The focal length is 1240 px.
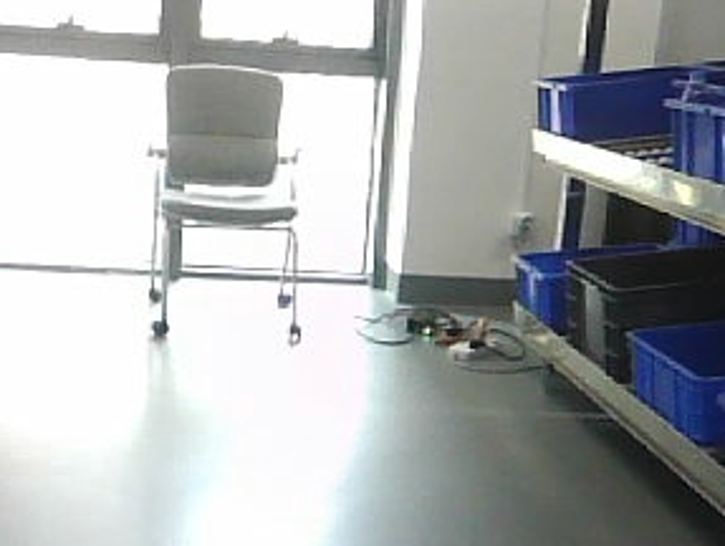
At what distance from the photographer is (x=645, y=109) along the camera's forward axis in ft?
11.345

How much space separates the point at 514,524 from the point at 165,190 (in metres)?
2.186

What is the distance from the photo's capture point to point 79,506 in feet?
8.684

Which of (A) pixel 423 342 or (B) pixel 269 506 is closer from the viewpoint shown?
(B) pixel 269 506

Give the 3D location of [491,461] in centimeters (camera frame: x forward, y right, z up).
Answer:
(314.4, 32.7, -47.6)

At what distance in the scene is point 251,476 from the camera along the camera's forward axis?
290.9cm

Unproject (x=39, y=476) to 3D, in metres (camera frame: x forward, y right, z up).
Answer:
(2.816, -0.738, -0.466)

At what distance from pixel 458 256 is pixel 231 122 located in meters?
1.058

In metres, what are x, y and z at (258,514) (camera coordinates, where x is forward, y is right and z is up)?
(2.696, -0.224, -0.528)

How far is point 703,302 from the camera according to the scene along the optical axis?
315.9 centimetres

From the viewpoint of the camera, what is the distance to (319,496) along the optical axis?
2.828 meters

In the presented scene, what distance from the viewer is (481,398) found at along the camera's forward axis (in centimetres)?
367.4

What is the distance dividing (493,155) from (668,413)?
222.1cm

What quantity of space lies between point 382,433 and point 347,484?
1.321 feet

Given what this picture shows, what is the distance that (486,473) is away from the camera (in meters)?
3.035

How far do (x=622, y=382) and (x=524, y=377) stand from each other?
0.776 m

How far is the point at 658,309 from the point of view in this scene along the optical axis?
3138 mm

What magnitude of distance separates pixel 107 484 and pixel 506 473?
3.157ft

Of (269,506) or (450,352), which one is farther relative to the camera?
(450,352)

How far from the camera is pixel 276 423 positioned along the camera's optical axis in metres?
3.317

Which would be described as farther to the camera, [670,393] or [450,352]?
[450,352]
